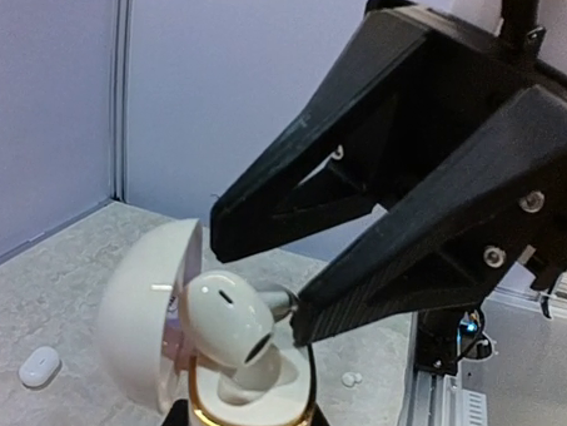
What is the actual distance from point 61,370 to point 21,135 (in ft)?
1.490

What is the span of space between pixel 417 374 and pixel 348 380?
111 mm

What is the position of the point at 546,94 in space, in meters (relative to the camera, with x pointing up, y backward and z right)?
(0.027, -0.087, 0.063)

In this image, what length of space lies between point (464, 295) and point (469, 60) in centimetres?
6.4

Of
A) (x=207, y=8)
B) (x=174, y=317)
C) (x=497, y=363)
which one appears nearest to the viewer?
(x=174, y=317)

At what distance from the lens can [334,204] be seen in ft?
0.401

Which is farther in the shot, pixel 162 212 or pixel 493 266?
pixel 162 212

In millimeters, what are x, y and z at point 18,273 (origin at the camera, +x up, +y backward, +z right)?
(-111, -640, -461)

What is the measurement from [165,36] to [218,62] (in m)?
0.142

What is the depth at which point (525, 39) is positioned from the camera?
0.106 metres

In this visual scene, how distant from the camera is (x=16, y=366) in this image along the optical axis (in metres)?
0.463

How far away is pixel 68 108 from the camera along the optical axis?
31.05 inches

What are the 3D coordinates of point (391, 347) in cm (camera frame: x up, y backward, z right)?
(-20.9, -63.0, 17.0)

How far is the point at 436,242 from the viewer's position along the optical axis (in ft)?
0.272

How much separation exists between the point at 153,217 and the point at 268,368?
2.929 feet

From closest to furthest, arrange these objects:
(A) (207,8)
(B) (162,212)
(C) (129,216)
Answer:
(A) (207,8) < (C) (129,216) < (B) (162,212)

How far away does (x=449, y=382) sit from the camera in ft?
1.859

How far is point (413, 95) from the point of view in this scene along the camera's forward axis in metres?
0.114

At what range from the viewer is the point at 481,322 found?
70.2 cm

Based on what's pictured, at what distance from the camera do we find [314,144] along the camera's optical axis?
9.3 cm

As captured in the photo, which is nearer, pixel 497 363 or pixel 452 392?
pixel 452 392

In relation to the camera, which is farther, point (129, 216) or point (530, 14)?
point (129, 216)

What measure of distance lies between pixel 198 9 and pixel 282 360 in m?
0.878
